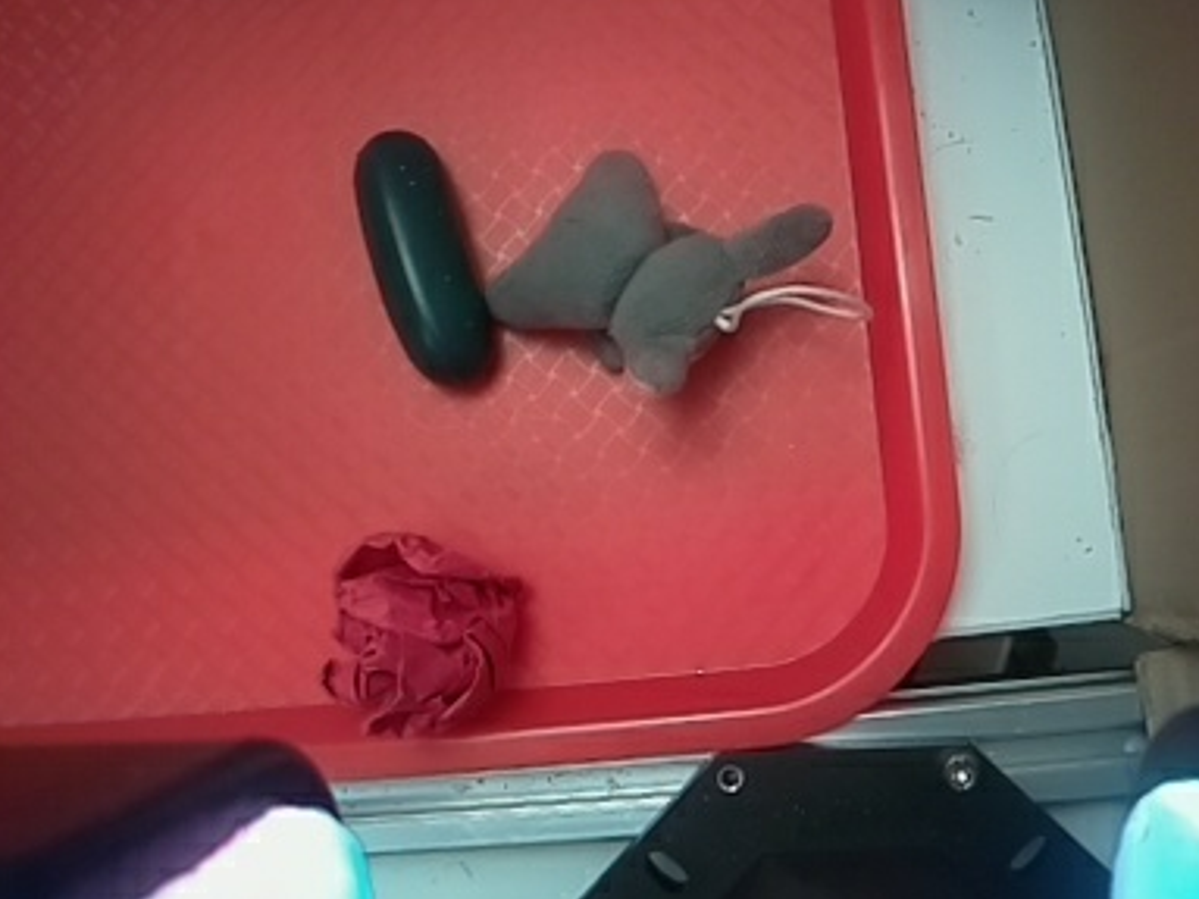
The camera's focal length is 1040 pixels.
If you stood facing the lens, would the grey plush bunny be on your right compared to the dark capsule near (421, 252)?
no

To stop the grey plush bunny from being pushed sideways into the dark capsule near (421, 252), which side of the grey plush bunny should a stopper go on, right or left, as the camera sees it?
left

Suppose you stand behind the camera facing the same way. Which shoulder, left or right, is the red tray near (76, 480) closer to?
left

